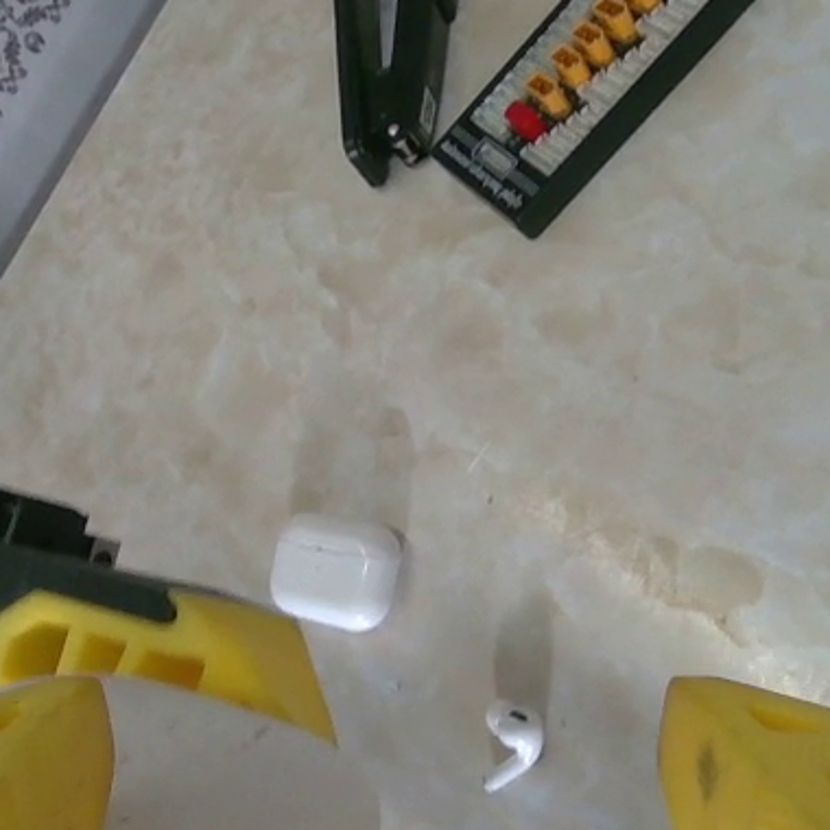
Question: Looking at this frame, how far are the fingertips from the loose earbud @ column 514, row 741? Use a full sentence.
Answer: The straight-line distance between the gripper tips and the loose earbud @ column 514, row 741 is 9.0 in.

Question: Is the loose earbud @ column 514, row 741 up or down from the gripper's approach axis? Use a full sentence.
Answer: In the gripper frame, the vertical direction toward the loose earbud @ column 514, row 741 is down.

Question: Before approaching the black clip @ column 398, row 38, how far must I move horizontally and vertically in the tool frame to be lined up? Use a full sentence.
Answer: To center the black clip @ column 398, row 38 on the tool axis, the gripper moves 0.4 in to the right and 1.9 in up.

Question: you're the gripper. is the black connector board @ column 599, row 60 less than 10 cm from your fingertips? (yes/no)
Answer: no

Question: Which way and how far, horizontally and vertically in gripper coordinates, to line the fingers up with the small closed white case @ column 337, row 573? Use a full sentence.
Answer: To center the small closed white case @ column 337, row 573 on the tool axis, the gripper moves 0.7 in to the left and 5.7 in down.

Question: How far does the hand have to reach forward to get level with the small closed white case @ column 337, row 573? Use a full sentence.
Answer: Projected onto the approach axis, the distance from the fingertips to the small closed white case @ column 337, row 573 comes to 8.5 in.

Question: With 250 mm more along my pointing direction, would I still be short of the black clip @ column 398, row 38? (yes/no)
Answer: yes

